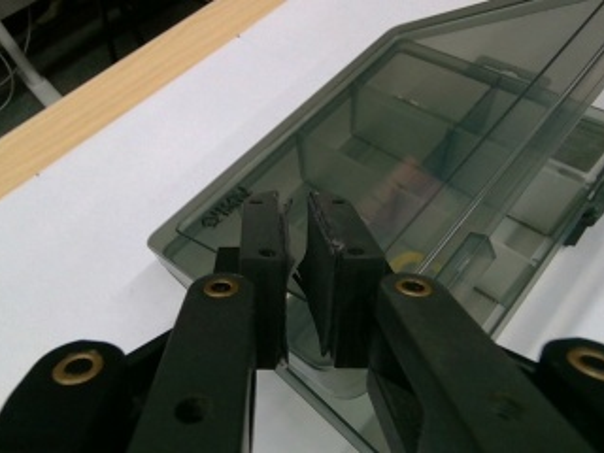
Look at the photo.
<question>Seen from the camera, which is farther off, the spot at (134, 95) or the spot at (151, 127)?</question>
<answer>The spot at (134, 95)</answer>
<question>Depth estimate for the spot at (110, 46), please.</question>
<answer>128.1 cm</answer>
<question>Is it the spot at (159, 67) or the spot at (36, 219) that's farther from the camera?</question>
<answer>The spot at (159, 67)</answer>
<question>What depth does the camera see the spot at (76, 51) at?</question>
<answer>149.5 cm</answer>
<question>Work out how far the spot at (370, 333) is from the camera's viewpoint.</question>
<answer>8.7 cm</answer>
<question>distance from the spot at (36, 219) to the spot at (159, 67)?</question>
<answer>18.8 cm</answer>
